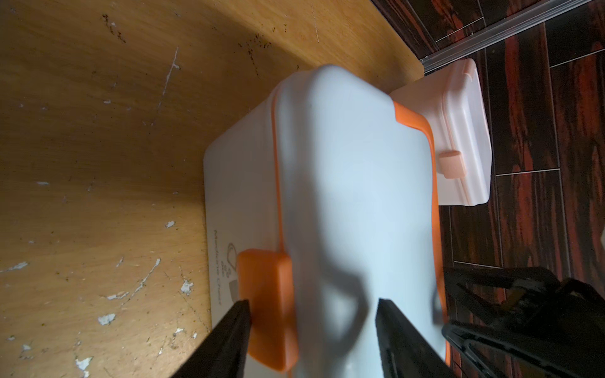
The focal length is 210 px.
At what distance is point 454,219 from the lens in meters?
0.62

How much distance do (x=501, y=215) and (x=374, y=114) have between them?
640 millimetres

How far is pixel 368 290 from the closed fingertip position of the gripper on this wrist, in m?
0.03

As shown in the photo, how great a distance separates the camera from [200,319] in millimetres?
190

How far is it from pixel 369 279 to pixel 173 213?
166mm

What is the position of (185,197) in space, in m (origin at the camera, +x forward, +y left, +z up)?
(0.188, 0.111, -0.005)

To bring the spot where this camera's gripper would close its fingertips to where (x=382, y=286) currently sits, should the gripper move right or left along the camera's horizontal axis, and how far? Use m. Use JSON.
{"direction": "right", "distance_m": 0.037}

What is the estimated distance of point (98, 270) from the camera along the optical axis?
0.486 feet

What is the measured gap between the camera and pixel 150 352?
0.17m

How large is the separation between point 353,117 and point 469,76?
1.120 feet

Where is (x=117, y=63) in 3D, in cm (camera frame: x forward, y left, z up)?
(16.1, 14.7, 9.1)

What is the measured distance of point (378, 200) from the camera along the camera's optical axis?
112mm

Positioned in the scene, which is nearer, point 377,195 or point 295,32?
point 377,195

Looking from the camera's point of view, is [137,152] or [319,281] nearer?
[319,281]

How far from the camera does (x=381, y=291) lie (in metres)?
0.11

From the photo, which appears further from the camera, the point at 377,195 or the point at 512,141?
the point at 512,141

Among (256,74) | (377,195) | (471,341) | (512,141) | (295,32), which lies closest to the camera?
(377,195)

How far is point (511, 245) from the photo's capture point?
53.3 cm

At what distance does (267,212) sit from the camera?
0.352 feet

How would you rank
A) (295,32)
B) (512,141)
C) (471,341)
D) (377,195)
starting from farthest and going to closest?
(512,141) > (295,32) > (471,341) > (377,195)

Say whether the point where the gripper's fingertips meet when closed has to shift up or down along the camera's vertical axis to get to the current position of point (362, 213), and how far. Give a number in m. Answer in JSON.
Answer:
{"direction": "up", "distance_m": 0.040}

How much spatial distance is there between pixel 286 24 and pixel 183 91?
0.17 metres

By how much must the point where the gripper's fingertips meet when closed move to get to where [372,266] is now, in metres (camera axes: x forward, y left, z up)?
(0.010, -0.031, 0.016)

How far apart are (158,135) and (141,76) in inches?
1.77

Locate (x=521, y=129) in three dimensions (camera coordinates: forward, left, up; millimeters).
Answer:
(527, -526, 145)

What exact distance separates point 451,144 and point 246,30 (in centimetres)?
32.3

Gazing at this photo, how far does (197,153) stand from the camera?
0.20 metres
